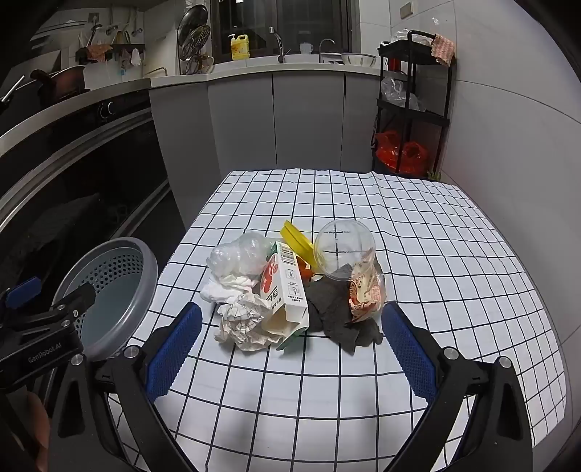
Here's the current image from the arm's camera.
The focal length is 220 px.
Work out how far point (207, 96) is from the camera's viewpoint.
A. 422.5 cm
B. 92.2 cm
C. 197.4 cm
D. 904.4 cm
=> B
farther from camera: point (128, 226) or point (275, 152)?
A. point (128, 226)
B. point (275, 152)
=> B
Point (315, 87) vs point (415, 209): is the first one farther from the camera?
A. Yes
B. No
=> A
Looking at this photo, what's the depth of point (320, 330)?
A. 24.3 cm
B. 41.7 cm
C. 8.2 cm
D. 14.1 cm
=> A
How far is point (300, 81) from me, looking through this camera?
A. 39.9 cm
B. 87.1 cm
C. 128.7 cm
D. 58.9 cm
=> B
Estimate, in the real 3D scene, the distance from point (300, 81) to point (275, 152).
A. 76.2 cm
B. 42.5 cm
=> B
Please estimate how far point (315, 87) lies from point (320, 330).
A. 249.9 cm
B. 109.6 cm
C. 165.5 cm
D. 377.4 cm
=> B
